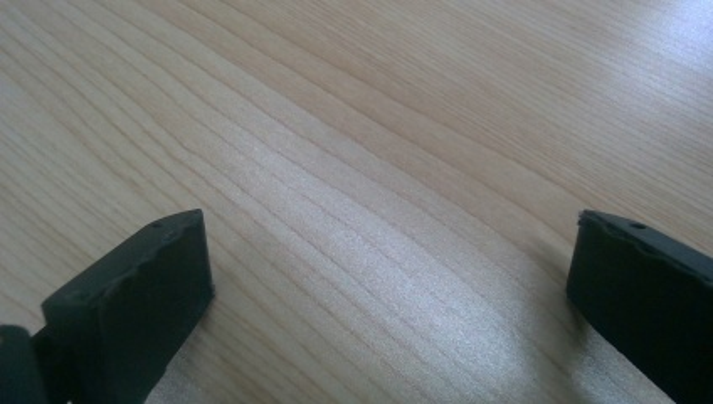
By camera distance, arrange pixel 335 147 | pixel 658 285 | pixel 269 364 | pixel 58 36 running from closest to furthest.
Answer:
1. pixel 658 285
2. pixel 269 364
3. pixel 335 147
4. pixel 58 36

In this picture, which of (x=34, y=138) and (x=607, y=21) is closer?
(x=34, y=138)

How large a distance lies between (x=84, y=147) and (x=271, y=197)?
65 millimetres

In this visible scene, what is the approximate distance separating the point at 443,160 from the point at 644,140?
6.7cm

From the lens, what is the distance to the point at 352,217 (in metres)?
0.106

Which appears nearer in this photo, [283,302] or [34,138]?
[283,302]

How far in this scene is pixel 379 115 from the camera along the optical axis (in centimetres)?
12.2

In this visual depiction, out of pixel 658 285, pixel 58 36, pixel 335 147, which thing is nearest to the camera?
pixel 658 285

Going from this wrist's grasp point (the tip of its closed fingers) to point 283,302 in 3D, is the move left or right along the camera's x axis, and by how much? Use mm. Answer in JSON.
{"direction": "left", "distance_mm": 28}

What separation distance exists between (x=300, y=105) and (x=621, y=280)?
0.100 meters

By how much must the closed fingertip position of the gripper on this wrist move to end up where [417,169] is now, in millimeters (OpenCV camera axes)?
(10, -17, 0)

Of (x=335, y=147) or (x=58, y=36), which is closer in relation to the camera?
(x=335, y=147)

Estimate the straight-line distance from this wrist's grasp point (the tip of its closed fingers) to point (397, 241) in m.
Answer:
0.011

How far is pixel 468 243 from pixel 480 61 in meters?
0.071

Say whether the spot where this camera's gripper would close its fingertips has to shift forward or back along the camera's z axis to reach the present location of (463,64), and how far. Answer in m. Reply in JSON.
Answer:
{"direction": "forward", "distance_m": 0.020}

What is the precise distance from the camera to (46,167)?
0.371 ft

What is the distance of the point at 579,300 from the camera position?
8.8 centimetres

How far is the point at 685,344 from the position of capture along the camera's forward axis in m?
0.060

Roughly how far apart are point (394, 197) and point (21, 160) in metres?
0.117

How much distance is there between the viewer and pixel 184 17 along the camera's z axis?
14.3 centimetres

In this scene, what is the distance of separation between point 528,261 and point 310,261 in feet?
0.197

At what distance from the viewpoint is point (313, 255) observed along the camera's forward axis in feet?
0.331

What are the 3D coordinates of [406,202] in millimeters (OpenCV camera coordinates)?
(15, 0, 108)

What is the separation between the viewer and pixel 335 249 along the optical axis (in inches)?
4.00

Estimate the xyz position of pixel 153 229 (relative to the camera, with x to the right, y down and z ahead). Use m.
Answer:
(-0.040, 0.006, 0.072)

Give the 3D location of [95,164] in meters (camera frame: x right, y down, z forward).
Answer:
(-0.082, -0.012, 0.114)

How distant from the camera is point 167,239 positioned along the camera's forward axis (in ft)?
0.224
